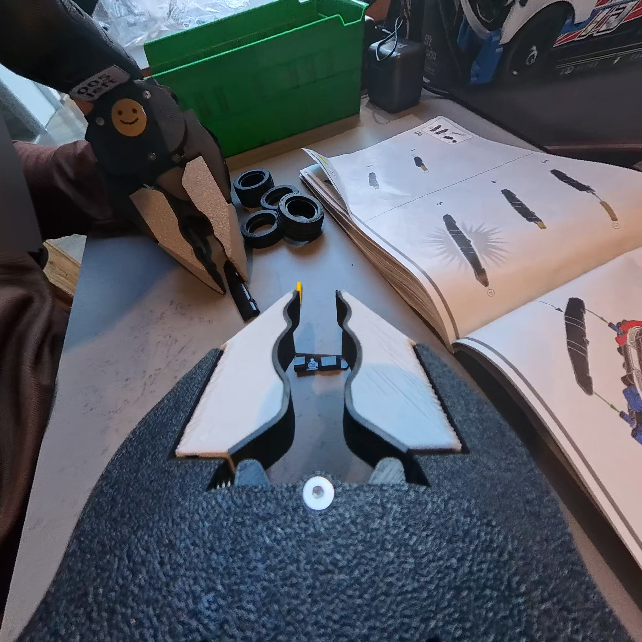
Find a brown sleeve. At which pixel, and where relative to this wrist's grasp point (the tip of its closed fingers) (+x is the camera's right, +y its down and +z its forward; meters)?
(20, 347), offset (-0.238, 0.035, 0.061)

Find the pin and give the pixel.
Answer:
[298, 288]

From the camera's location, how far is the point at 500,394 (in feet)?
0.527

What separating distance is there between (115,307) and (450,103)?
1.546 ft

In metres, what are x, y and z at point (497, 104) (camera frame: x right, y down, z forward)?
(0.198, -0.243, 0.302)

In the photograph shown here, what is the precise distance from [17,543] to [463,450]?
0.283 m

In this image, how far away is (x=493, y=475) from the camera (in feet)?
0.192

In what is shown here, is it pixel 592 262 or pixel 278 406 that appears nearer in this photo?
pixel 278 406

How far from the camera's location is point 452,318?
6.64 inches

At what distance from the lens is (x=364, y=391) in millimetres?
78

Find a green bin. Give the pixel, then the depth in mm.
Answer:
[260, 76], 317 mm

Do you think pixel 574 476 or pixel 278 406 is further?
pixel 574 476

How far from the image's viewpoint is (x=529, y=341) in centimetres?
14.5

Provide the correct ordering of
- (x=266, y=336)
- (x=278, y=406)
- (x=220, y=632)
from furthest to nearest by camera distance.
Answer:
(x=266, y=336)
(x=278, y=406)
(x=220, y=632)

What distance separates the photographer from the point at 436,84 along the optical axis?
37.5cm

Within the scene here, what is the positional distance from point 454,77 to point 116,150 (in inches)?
15.67

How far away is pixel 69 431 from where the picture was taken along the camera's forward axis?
19.5 centimetres

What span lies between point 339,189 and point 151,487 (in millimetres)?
257

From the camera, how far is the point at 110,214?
0.312m

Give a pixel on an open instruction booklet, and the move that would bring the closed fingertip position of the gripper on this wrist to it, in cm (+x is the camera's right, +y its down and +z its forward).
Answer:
(486, 243), offset (11.2, -3.8, 2.9)

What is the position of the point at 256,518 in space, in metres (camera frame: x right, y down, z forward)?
(-0.011, 0.035, 0.048)

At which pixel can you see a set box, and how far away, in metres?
(555, 34), 0.232 metres
